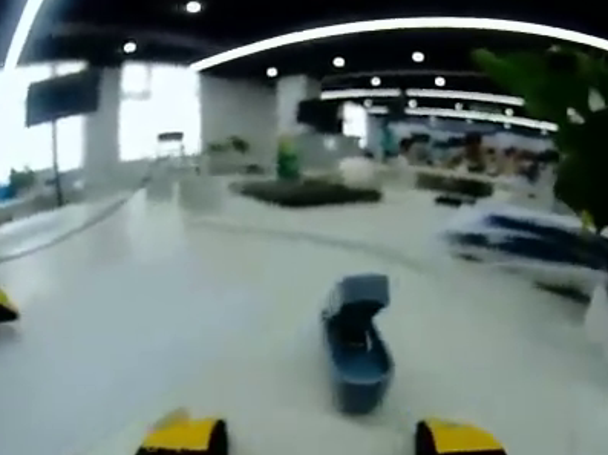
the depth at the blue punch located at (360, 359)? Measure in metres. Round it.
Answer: 0.14 metres
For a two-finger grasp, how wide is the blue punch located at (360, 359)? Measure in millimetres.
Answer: 26 millimetres
